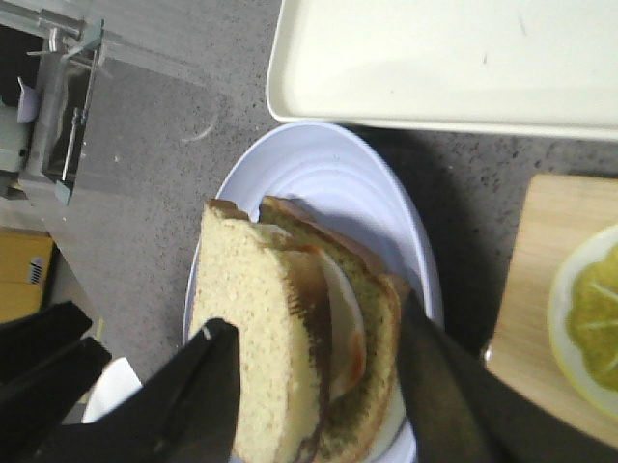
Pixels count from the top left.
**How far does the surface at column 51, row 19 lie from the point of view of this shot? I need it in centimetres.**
The depth is 102.3 centimetres.

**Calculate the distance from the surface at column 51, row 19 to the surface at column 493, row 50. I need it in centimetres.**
Roughly 109.3 centimetres.

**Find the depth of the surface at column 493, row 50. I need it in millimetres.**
Approximately 196 millimetres.

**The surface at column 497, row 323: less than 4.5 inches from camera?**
No.

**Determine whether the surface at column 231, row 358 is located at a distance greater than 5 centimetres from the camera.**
Yes.

